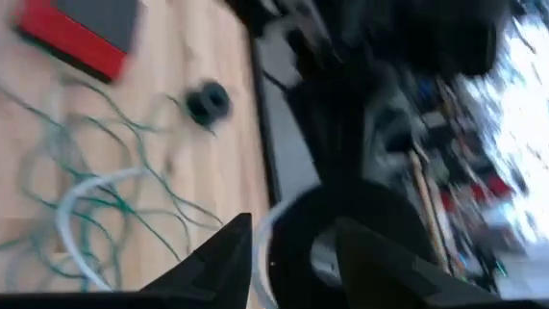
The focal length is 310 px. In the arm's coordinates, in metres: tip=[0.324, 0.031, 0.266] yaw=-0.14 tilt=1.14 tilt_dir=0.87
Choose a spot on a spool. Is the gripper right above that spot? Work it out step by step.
Spool: at (296, 243)
Going straight down, the gripper lands at: (35, 299)
Gap right in the image ≈ 0.026 m
Gap up in the image ≈ 0.005 m
Image right, in the arm's axes = (cos(yaw), sin(yaw)) = (cos(-0.14), sin(-0.14)) = (0.990, -0.140)
Image up, in the arm's axes = (-sin(yaw), cos(yaw)) = (0.140, 0.990)
Move = gap right * image right + gap up * image up = 0.026 * (0.990, -0.140) + 0.005 * (0.140, 0.990) = (0.026, 0.001) m
New position = tip + move = (0.324, 0.031) + (0.026, 0.001) = (0.350, 0.032) m
Distance to move = sqrt(0.026^2 + 0.001^2) = 0.026 m
Lined up (within 0.02 m)? 0.026 >= 0.02, so no
